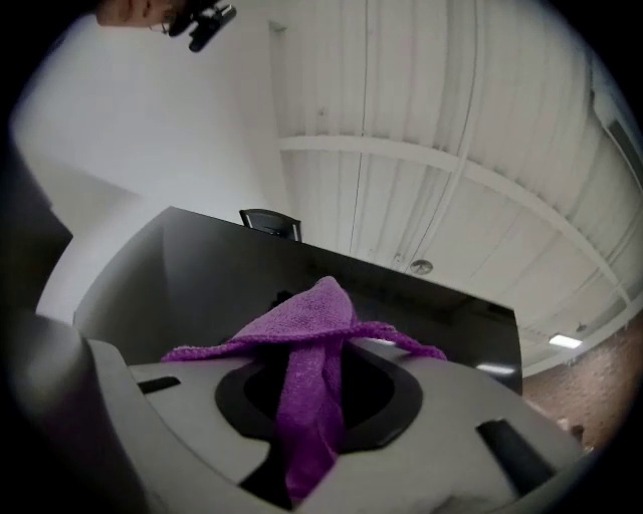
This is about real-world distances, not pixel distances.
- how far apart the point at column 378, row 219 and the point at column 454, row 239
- Approx. 81.2 centimeters.
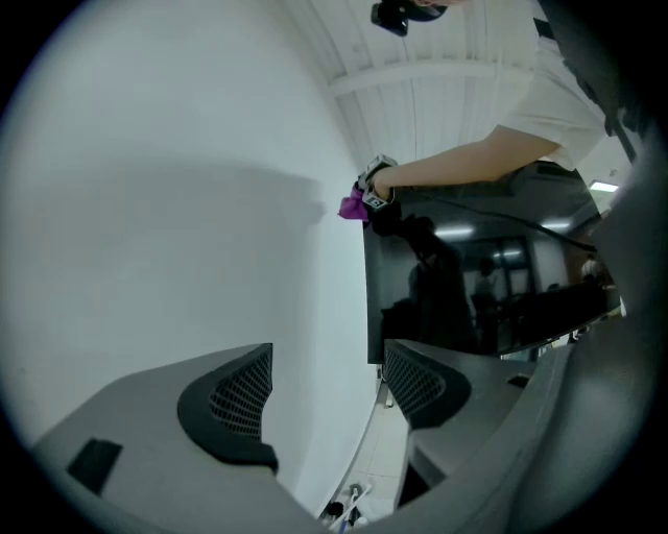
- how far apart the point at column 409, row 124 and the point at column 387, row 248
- Approx. 174.6 centimeters.
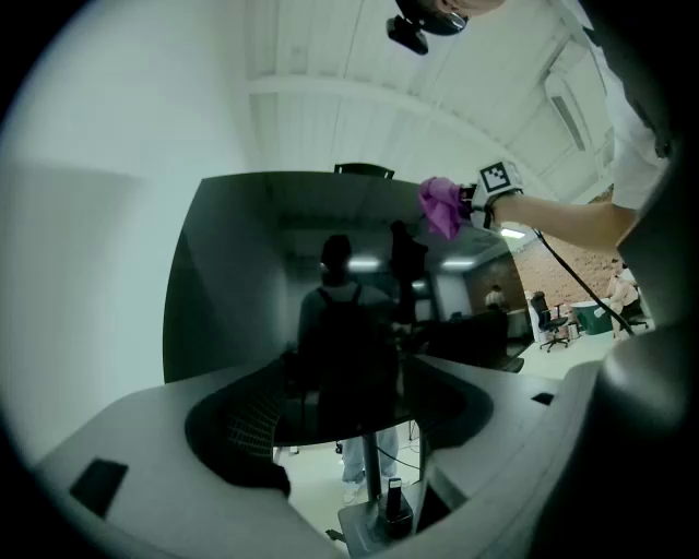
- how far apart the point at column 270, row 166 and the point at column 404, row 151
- Approx. 148.2 centimeters.
